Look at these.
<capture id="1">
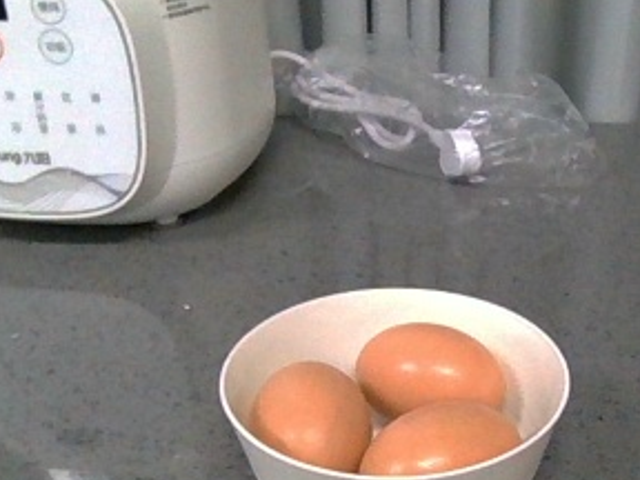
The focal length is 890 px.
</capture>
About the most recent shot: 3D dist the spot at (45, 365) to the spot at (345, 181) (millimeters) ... 263
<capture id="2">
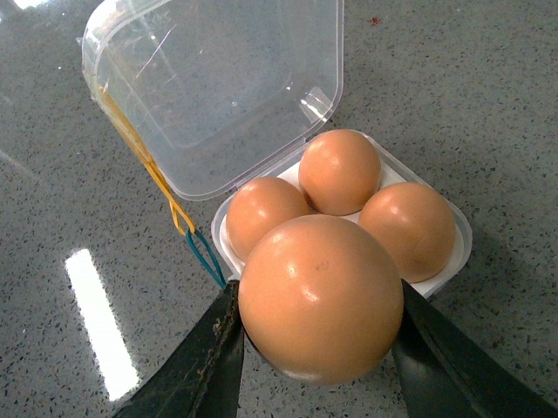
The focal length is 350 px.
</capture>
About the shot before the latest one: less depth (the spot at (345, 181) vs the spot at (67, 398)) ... spot at (67, 398)
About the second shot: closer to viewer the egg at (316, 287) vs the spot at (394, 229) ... egg at (316, 287)
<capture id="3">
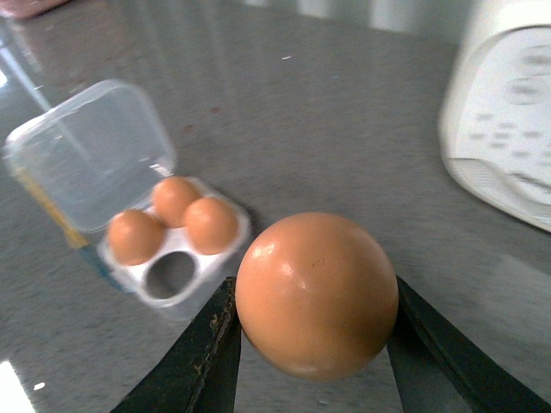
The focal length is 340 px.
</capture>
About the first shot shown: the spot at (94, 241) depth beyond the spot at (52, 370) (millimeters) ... 129
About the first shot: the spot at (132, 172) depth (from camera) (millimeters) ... 487
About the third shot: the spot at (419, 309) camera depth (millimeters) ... 81
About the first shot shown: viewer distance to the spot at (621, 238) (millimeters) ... 506
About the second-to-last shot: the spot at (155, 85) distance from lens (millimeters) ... 140
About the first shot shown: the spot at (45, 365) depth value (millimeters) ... 405
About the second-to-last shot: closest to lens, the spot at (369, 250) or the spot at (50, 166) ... spot at (369, 250)
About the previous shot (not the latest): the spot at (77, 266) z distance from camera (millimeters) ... 229
